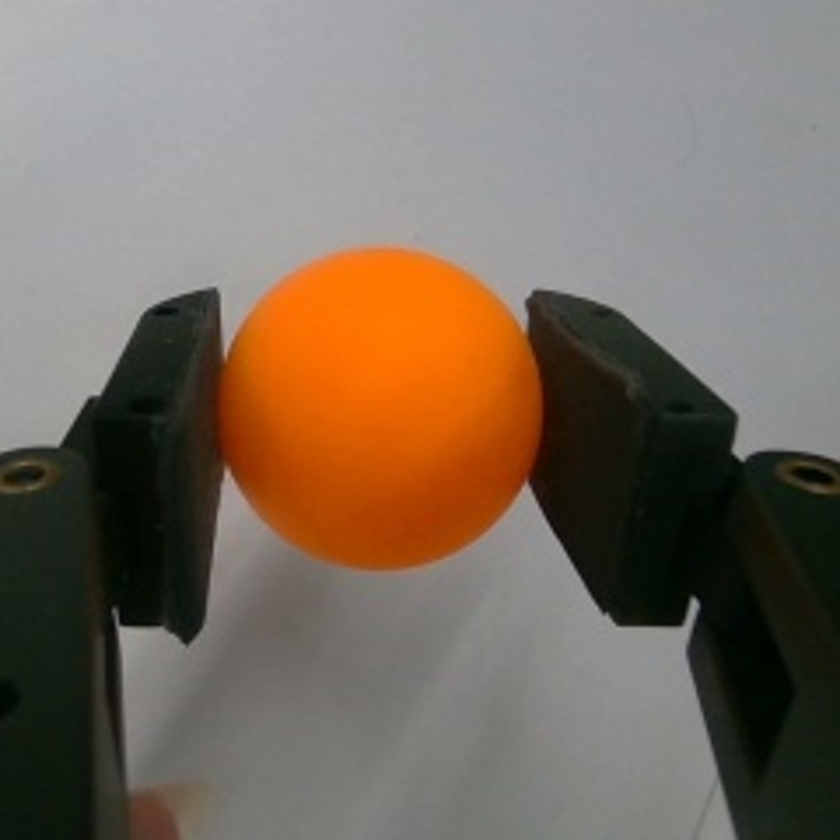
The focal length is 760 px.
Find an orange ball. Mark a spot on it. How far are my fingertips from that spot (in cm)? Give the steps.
Where the fingertips would meet: at (358, 387), depth ≈ 10.8 cm
Orange ball: at (379, 397), depth ≈ 8.4 cm
Forward = object depth - fingertip depth = 8.4 - 10.8 = -2.4 cm
Right of the fingertips ≈ 0.1 cm
Down from the fingertips ≈ 0.2 cm
Total distance = √(forward² + right² + down²) = √((-2.4)² + 0.1² + 0.2²) = 2.4 cm
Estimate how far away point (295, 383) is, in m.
0.088
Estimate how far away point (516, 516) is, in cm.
15.8
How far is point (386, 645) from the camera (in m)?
0.142
